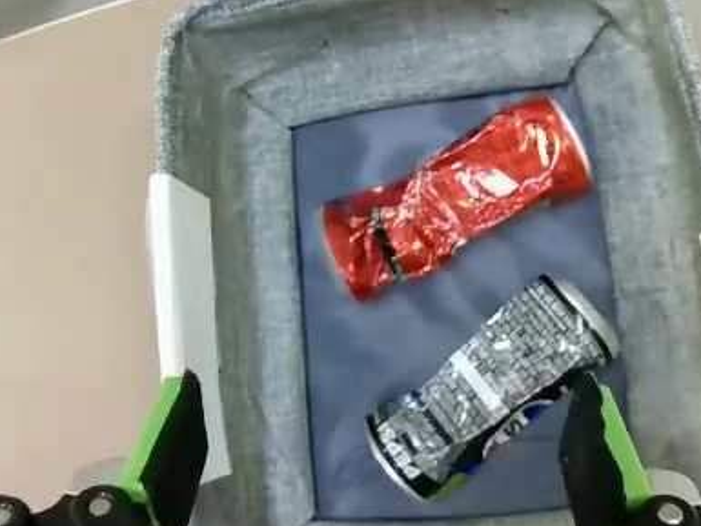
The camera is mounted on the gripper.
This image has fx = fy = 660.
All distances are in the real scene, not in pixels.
**Question:** Determine the distance from pixel (365, 315) to pixel (206, 55).
**Answer:** 5.8 inches

**Question:** Locate the red can with one point.
**Answer:** (452, 195)

